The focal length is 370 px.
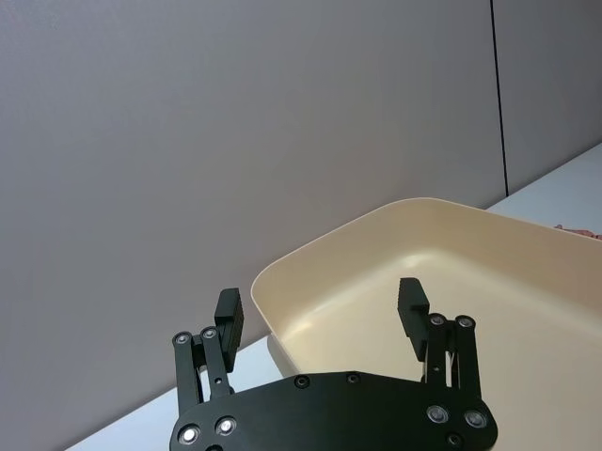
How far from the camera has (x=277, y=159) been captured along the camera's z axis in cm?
36.5

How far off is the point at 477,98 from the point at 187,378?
49.5cm

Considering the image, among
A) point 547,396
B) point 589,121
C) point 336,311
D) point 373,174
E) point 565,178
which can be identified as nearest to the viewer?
point 547,396

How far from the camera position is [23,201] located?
0.896ft

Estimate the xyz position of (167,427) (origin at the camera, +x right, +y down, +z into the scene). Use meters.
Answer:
(-0.115, 0.174, 0.318)

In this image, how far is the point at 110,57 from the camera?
27.6cm

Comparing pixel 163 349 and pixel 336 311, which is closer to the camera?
pixel 163 349

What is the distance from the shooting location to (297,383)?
0.126 meters

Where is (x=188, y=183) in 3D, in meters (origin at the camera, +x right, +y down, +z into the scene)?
(-0.099, -0.039, 0.329)

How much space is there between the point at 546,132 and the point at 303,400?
63.2 cm

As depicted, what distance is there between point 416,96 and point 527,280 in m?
0.234

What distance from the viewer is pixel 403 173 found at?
1.481 ft

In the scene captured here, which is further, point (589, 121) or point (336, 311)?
point (589, 121)

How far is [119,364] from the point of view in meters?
0.342

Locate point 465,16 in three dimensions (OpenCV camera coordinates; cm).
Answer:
(19.9, -25.4, 44.1)

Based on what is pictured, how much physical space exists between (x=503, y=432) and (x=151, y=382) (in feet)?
1.006

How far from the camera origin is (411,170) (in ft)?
1.497

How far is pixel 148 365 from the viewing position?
0.356 metres

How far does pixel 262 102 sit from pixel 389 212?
19.6cm

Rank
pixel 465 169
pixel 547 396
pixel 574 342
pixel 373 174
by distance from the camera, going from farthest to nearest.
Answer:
pixel 465 169
pixel 373 174
pixel 574 342
pixel 547 396

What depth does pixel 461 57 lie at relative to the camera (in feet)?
1.484

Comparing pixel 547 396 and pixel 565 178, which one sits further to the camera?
pixel 565 178

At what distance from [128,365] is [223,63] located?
0.948 feet
